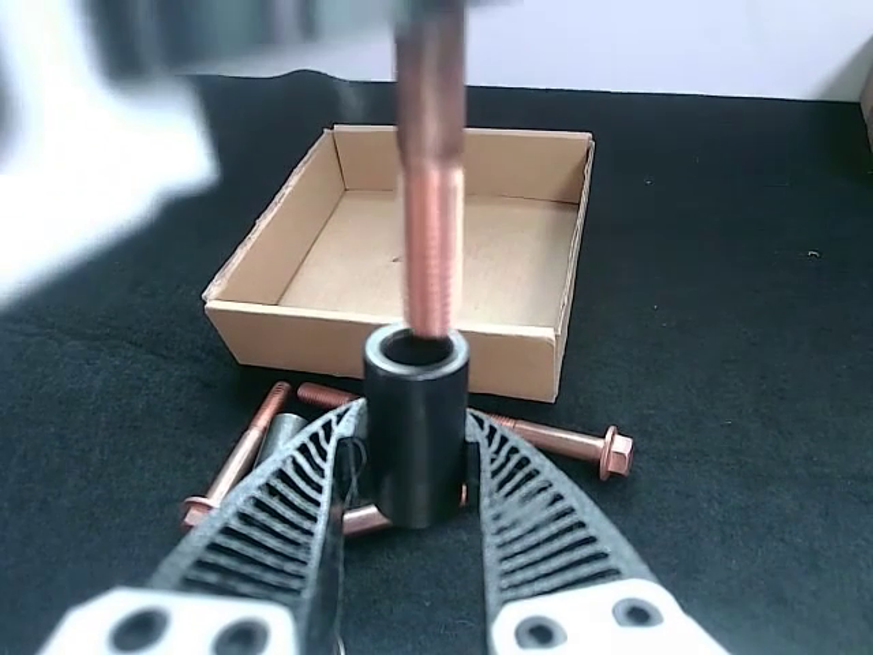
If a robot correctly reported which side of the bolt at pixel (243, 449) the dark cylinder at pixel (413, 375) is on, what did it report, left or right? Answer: Right
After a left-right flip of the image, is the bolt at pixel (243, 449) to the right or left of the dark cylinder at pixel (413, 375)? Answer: Right
